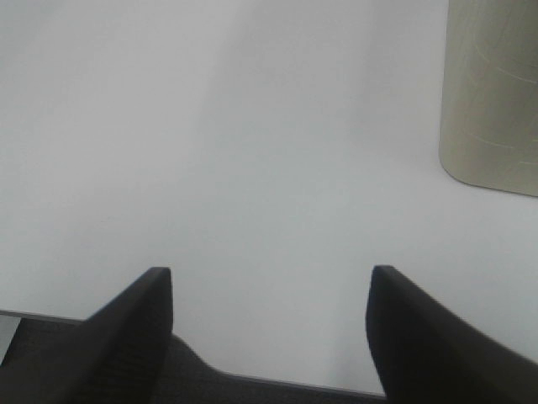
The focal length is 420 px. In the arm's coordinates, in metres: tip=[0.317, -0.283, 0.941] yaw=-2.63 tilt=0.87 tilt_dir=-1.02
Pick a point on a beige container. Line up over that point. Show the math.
Beige container: at (492, 93)
Going straight down, the gripper lands at: (276, 371)
Offset right in the picture ≈ 0.149 m
Offset up in the picture ≈ 0.161 m
Picture right, in the arm's axes = (cos(yaw), sin(yaw)) = (cos(-2.63), sin(-2.63)) = (-0.872, -0.490)
Picture up, in the arm's axes = (-sin(yaw), cos(yaw)) = (0.490, -0.872)
Move = offset right * picture right + offset up * picture up = 0.149 * (-0.872, -0.490) + 0.161 * (0.490, -0.872) = (-0.051, -0.213) m
Goal = tip + move = (0.317, -0.283) + (-0.051, -0.213) = (0.266, -0.496) m
Length of the move = sqrt((-0.051)^2 + (-0.213)^2) = 0.219 m
Already lined up (within 0.02 m)? 0.219 >= 0.02, so no
